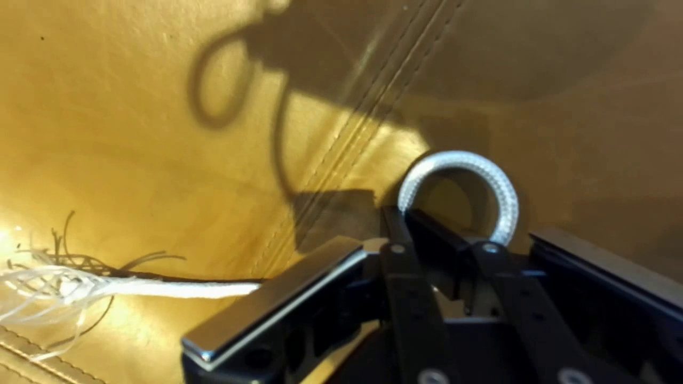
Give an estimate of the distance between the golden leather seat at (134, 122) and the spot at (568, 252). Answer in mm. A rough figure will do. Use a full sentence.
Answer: From the golden leather seat at (134, 122) to the spot at (568, 252) it is 177 millimeters.
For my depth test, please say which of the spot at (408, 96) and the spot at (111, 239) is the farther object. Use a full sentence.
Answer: Of the pair the spot at (408, 96) and the spot at (111, 239), the one farther out is the spot at (111, 239).
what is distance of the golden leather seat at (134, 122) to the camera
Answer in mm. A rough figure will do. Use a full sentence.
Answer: The scene depth at the golden leather seat at (134, 122) is 175 millimeters.
